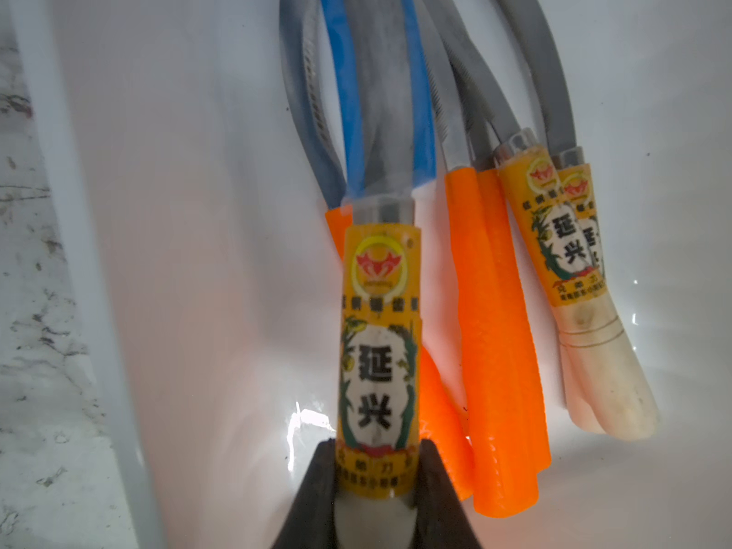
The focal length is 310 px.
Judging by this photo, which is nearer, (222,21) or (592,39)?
(222,21)

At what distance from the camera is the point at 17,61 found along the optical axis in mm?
124

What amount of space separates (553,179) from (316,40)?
111 millimetres

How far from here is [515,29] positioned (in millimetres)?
144

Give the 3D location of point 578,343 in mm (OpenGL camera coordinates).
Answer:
(96, -30, -140)

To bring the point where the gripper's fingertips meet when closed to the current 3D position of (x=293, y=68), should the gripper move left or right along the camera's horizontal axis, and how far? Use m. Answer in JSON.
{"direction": "left", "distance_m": 0.029}

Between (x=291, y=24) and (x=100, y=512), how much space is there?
0.223 metres

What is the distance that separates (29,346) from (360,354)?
0.162 metres

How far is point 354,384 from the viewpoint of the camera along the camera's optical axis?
0.066 meters

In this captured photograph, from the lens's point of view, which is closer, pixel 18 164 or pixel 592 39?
pixel 18 164

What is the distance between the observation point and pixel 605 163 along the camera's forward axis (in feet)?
0.541

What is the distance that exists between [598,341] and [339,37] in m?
0.153

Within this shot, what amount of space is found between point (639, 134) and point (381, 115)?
16.4 cm

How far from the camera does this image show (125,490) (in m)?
0.141

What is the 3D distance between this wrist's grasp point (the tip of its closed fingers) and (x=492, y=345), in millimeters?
78

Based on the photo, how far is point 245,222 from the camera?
0.451 ft

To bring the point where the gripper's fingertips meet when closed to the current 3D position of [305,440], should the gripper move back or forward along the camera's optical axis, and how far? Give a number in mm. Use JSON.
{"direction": "forward", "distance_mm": 62}

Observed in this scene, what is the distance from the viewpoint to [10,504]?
0.136 metres

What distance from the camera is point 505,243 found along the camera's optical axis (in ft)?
0.469

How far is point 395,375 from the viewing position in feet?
0.216

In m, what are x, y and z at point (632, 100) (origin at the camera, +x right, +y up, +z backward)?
(0.139, 0.085, -0.163)

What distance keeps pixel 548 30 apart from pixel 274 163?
138 mm

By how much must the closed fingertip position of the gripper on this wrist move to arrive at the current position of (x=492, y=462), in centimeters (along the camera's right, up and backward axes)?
(5.9, -2.9, -4.7)

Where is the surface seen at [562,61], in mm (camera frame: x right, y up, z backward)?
(99, 101, -158)
